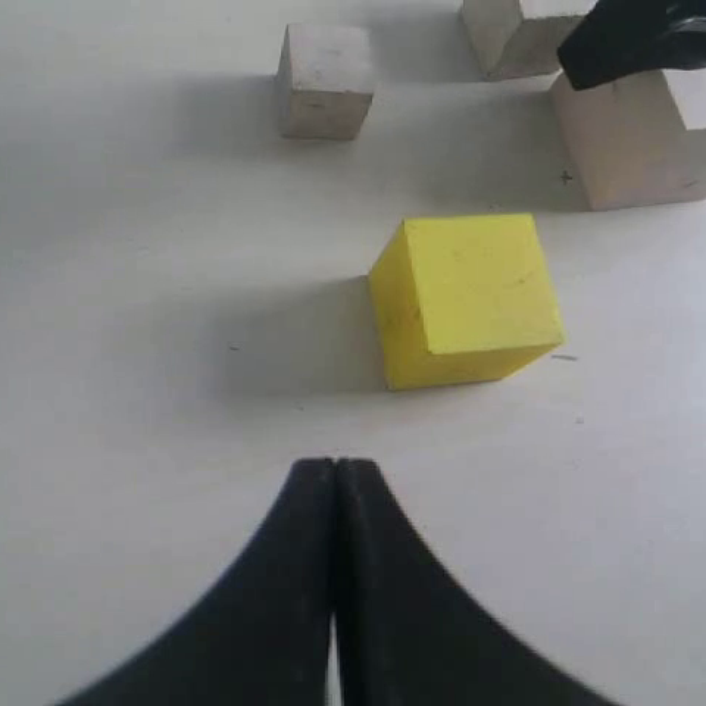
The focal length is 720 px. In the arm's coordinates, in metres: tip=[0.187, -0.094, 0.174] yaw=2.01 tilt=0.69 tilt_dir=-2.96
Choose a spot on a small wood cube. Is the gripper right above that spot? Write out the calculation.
Small wood cube: at (518, 36)
Spot straight below the gripper: (240, 533)
Gap right in the picture ≈ 0.129 m
Gap up in the picture ≈ 0.246 m
Picture right, in the arm's axes = (cos(yaw), sin(yaw)) = (cos(2.01), sin(2.01)) = (-0.425, 0.905)
Picture up, in the arm's axes = (-sin(yaw), cos(yaw)) = (-0.905, -0.425)
Move = gap right · picture right + gap up · picture up = 0.129 · (-0.425, 0.905) + 0.246 · (-0.905, -0.425) = (-0.277, 0.012) m
New position = tip + move = (0.187, -0.094) + (-0.277, 0.012) = (-0.090, -0.082) m
Length of the move = √((-0.277)² + 0.012²) = 0.277 m
Lined up (within 0.02 m)? 0.277 ≥ 0.02, so no
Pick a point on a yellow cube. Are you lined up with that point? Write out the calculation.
Yellow cube: at (462, 294)
Spot straight below the gripper: (240, 533)
Gap right in the picture ≈ 0.081 m
Gap up in the picture ≈ 0.091 m
Picture right, in the arm's axes = (cos(yaw), sin(yaw)) = (cos(2.01), sin(2.01)) = (-0.425, 0.905)
Picture up, in the arm's axes = (-sin(yaw), cos(yaw)) = (-0.905, -0.425)
Move = gap right · picture right + gap up · picture up = 0.081 · (-0.425, 0.905) + 0.091 · (-0.905, -0.425) = (-0.117, 0.035) m
New position = tip + move = (0.187, -0.094) + (-0.117, 0.035) = (0.070, -0.059) m
Length of the move = √((-0.117)² + 0.035²) = 0.122 m
Lined up (within 0.02 m)? 0.122 ≥ 0.02, so no
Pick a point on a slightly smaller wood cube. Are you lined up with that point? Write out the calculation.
Slightly smaller wood cube: at (325, 72)
Spot straight below the gripper: (240, 533)
Gap right in the picture ≈ 0.028 m
Gap up in the picture ≈ 0.209 m
Picture right, in the arm's axes = (cos(yaw), sin(yaw)) = (cos(2.01), sin(2.01)) = (-0.425, 0.905)
Picture up, in the arm's axes = (-sin(yaw), cos(yaw)) = (-0.905, -0.425)
Move = gap right · picture right + gap up · picture up = 0.028 · (-0.425, 0.905) + 0.209 · (-0.905, -0.425) = (-0.201, -0.063) m
New position = tip + move = (0.187, -0.094) + (-0.201, -0.063) = (-0.014, -0.157) m
Length of the move = √((-0.201)² + (-0.063)²) = 0.211 m
Lined up (within 0.02 m)? 0.211 ≥ 0.02, so no
